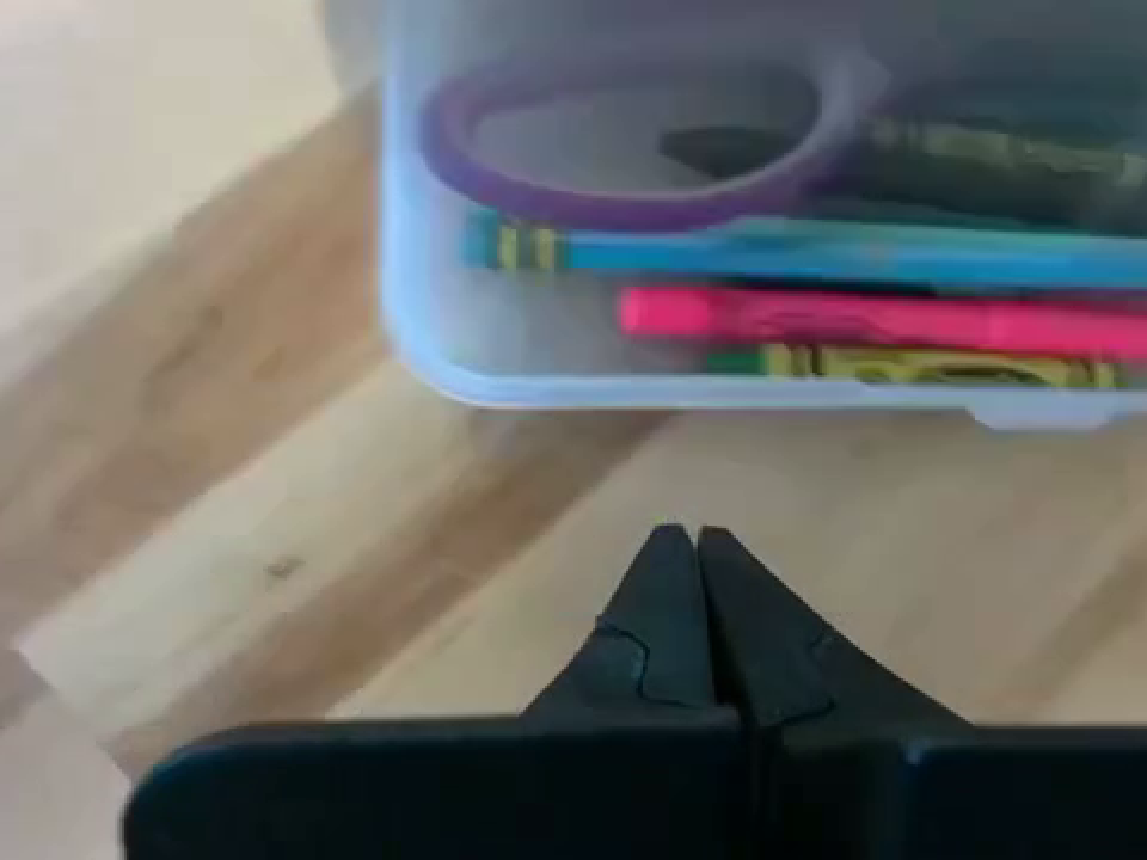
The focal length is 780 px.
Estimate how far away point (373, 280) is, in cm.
14.7
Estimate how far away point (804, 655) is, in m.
0.069
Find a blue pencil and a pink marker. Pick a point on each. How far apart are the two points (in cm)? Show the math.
Blue pencil: at (839, 252), depth ≈ 13.3 cm
Pink marker: at (1138, 330), depth ≈ 14.8 cm
Gap in the image plane ≈ 6.3 cm
Depth gap = 14.8 - 13.3 = 1.5 cm
Straight-line distance = √(gap in the image plane² + depth gap²) = √(6.3² + 1.5²) = 6.5 cm
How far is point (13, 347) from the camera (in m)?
0.133
